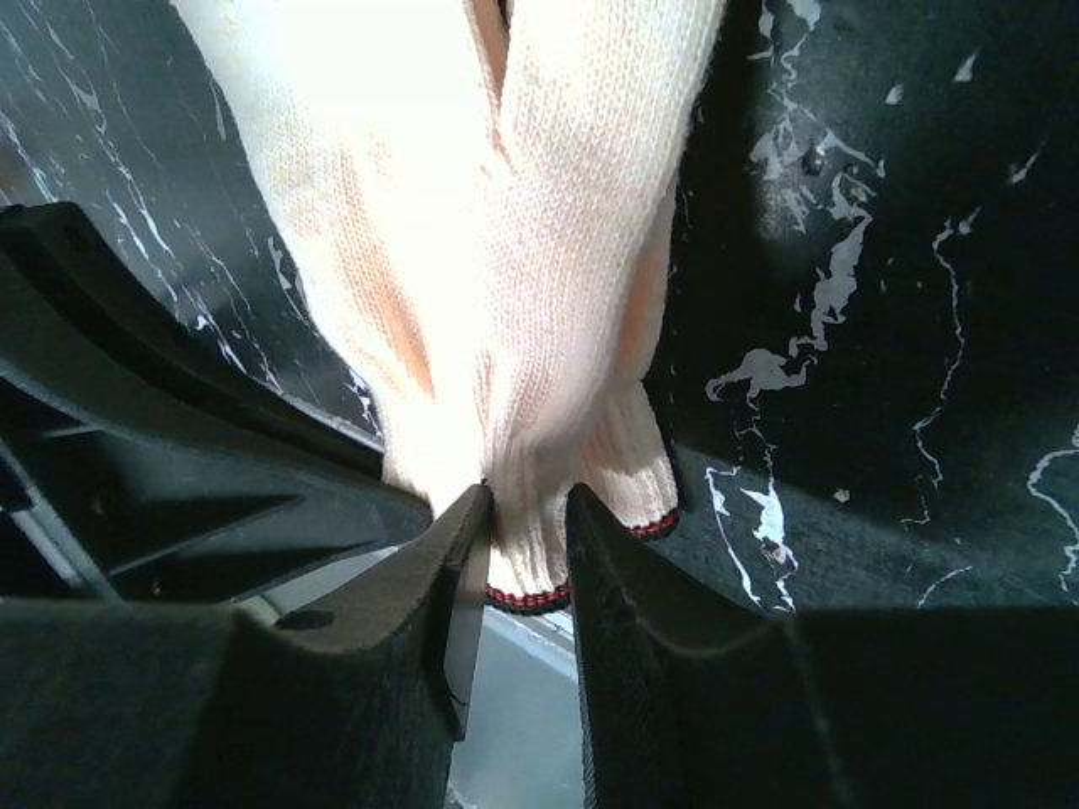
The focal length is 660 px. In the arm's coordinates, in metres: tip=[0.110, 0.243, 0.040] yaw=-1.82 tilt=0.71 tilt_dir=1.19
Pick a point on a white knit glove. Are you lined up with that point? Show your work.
White knit glove: pixel (462, 177)
Going straight down, the gripper lands at: (529, 498)
Gap right in the image ~ -0.025 m
Gap up in the image ~ 0.065 m
Image right, in the arm's axes = (cos(yaw), sin(yaw)) = (cos(-1.82), sin(-1.82)) = (-0.247, -0.969)
Image up, in the arm's axes = (-sin(yaw), cos(yaw)) = (0.969, -0.247)
Move = gap right * image right + gap up * image up = -0.025 * (-0.247, -0.969) + 0.065 * (0.969, -0.247) = (0.069, 0.008) m
Goal = tip + move = (0.110, 0.243) + (0.069, 0.008) = (0.179, 0.251) m
Length of the move = sqrt(0.069**2 + 0.008**2) = 0.069 m
Lined up (within 0.02 m)? 0.069 >= 0.02, so no
